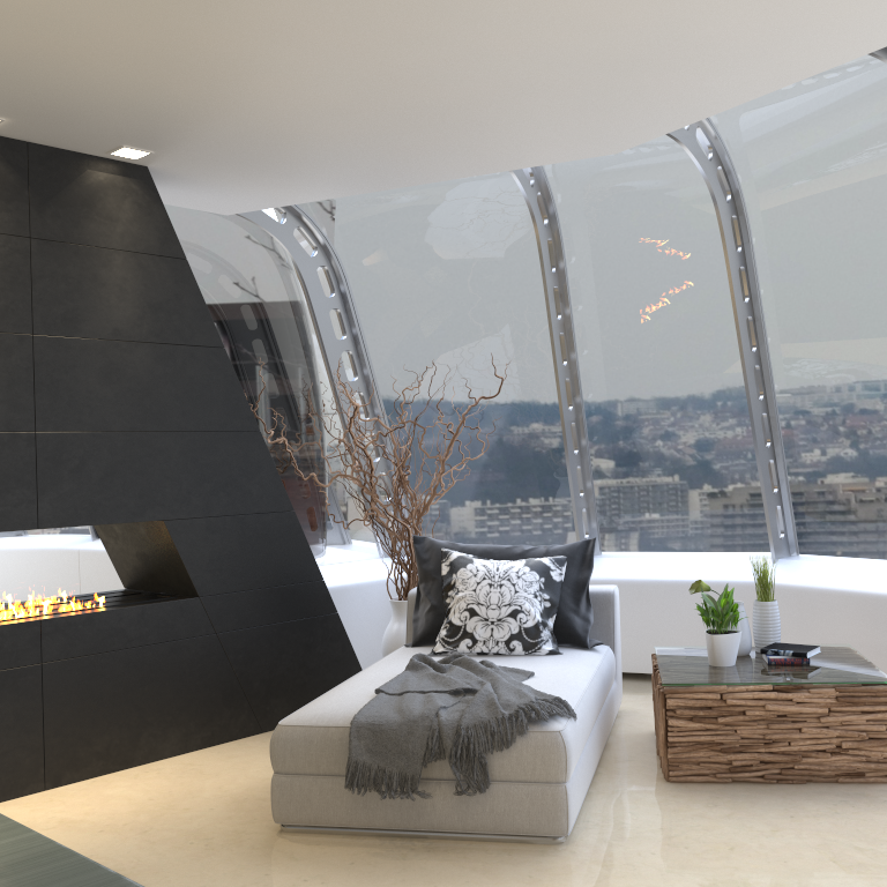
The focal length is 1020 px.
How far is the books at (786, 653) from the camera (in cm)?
472.6
